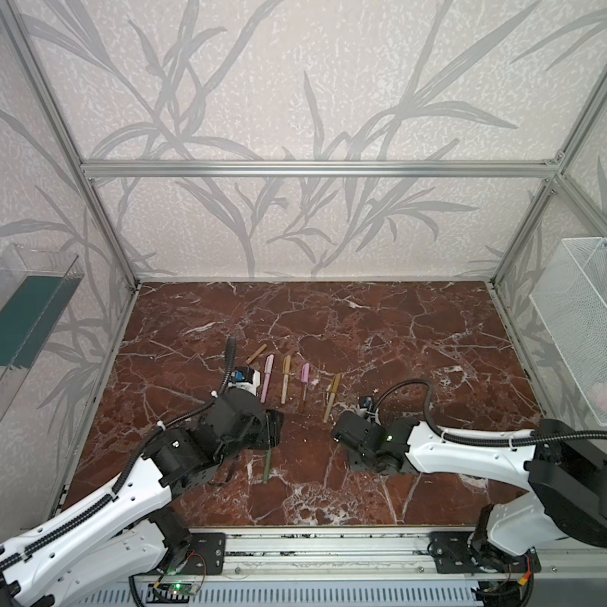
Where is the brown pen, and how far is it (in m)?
(261, 349), 1.068 m
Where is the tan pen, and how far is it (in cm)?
(287, 360), 103.8 cm
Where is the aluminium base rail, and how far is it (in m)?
(396, 555), 0.766 m
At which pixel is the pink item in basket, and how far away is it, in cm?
(602, 395), 74.8 cm
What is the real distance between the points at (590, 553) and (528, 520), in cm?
38.5
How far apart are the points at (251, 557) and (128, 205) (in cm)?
92.1
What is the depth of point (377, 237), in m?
1.167
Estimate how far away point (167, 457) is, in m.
0.525
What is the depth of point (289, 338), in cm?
109.3
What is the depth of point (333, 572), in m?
0.741
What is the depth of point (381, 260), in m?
1.237
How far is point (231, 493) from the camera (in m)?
0.830
